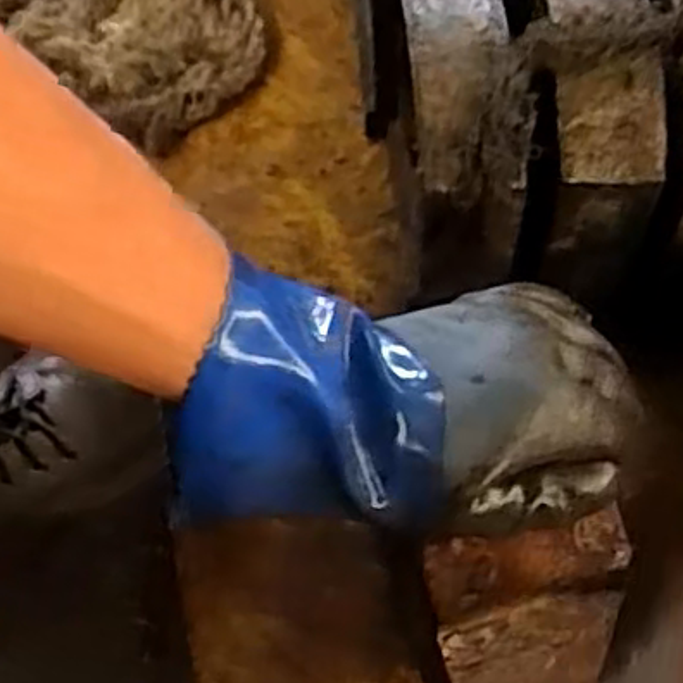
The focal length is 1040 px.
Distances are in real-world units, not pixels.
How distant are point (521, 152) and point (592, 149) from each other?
3.9 cm

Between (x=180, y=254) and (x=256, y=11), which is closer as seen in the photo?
(x=180, y=254)

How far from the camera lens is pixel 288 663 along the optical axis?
634mm

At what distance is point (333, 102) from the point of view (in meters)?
0.82

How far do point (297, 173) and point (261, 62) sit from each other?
0.325ft

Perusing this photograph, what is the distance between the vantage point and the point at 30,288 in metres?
0.33

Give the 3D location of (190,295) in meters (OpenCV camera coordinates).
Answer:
(-0.050, -0.015, 0.358)

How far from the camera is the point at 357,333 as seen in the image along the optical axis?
0.41 metres

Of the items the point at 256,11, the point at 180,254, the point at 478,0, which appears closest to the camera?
the point at 180,254

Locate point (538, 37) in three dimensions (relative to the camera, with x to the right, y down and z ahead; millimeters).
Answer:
(112, -171, 589)

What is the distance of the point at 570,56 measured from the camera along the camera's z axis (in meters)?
0.58

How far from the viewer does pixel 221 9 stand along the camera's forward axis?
84.1 centimetres

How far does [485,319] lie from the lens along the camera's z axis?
42.8 centimetres

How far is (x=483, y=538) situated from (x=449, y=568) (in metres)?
0.02

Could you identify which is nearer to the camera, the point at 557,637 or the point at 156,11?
the point at 557,637

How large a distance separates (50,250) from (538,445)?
0.626ft

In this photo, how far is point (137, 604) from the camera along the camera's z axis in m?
0.66

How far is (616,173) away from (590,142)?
0.02 metres

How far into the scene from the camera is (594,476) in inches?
16.31

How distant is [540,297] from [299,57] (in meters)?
0.44

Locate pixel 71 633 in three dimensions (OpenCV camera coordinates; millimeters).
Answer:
(-168, 184, 662)

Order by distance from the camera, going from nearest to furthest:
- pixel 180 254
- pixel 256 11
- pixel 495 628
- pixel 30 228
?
pixel 30 228, pixel 180 254, pixel 495 628, pixel 256 11

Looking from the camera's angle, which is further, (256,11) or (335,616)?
(256,11)
